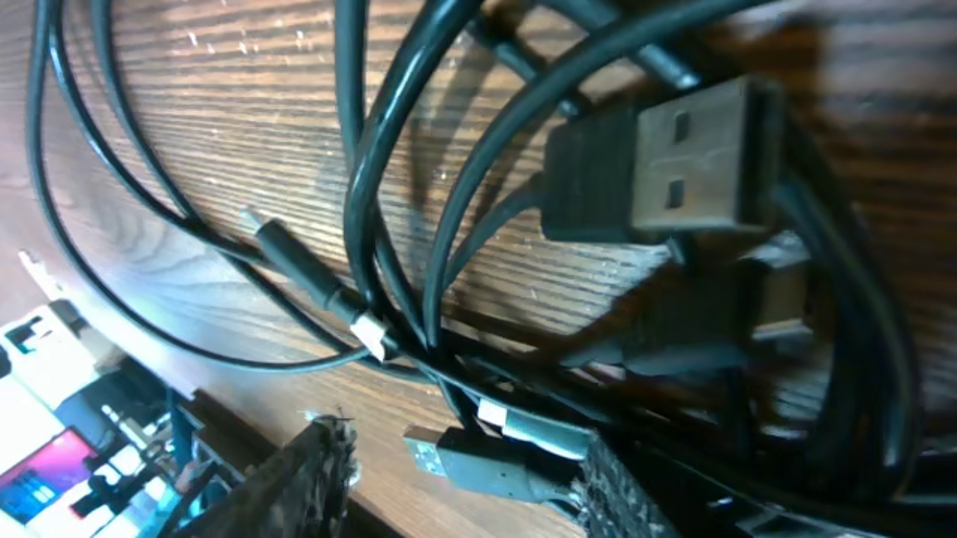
If something is placed just right of the small silver-tipped plug near (482, 464) in the picture, is it on the side of the small silver-tipped plug near (482, 464) that faces the larger USB plug near (675, 147)?
A) yes
B) no
A
Is the larger USB plug near (675, 147)'s pixel x-coordinate less than half the image width?
A) no
B) yes
A
